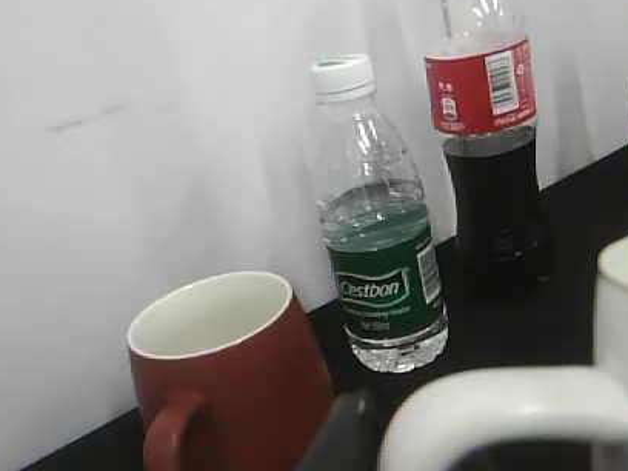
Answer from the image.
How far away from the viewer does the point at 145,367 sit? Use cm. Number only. 33.1
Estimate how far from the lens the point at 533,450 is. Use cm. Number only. 32.8
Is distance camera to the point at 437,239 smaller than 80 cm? Yes
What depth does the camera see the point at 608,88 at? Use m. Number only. 0.622
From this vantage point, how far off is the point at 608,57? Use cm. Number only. 61.5
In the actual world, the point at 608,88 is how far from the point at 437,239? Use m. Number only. 0.214
